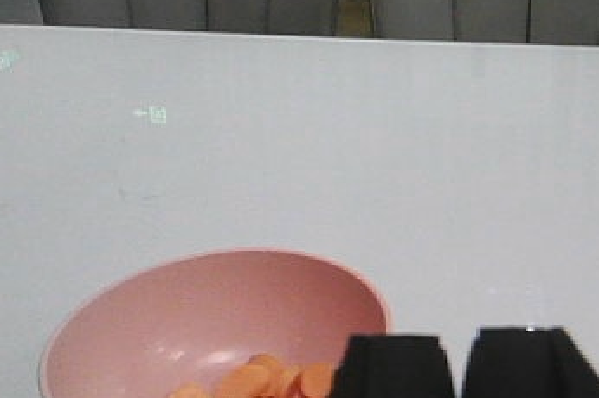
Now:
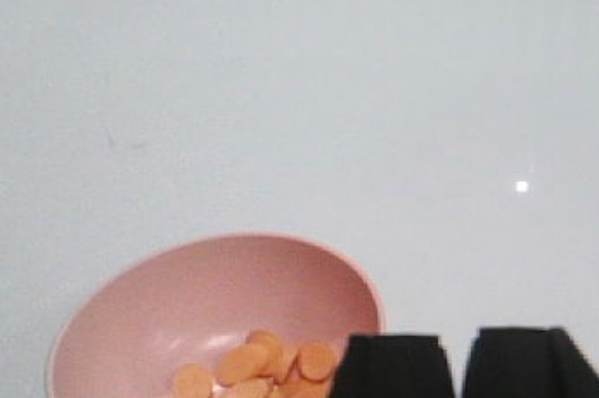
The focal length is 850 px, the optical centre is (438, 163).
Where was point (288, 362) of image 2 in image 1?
[289, 380]
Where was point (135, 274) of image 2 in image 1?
[140, 283]
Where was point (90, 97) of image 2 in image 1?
[106, 155]
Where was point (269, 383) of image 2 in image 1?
out of view
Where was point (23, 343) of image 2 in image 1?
[18, 365]
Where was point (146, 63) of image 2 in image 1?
[163, 128]
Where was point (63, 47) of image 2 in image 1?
[83, 114]
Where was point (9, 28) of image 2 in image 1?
[32, 97]
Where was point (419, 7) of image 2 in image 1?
[432, 88]
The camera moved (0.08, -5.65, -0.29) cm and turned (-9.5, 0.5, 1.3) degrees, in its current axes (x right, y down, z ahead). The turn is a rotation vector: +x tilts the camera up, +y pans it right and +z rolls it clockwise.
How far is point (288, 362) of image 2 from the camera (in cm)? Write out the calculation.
Same point in image 1: (289, 380)
Lens distortion: small
With the camera's turn undone = (289, 380) rotated by (9.5, -0.5, -1.3) degrees = (289, 238)
Disparity in y = 238 - 362 = -124 px
Pixels from centre = 238 - 163 = 75 px
Depth = (focal length * move down - pixels from centre * move ahead) / disparity = (850 * (-5.65) - 75 * (-0.29)) / (-124) = (-4802.5 - (-21.75)) / (-124) = -4780.75 / (-124) = 38.6 cm
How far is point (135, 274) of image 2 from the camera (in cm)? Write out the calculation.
Same point in image 1: (140, 283)
Lens distortion: small
With the camera's turn undone = (140, 283) rotated by (9.5, -0.5, -1.3) degrees = (136, 148)
Disparity in y = 148 - 274 = -126 px
Pixels from centre = 148 - 163 = -15 px
Depth = (focal length * move down - pixels from centre * move ahead) / disparity = (850 * (-5.65) - (-15) * (-0.29)) / (-126) = (-4802.5 - 4.35) / (-126) = -4806.85 / (-126) = 38.1 cm
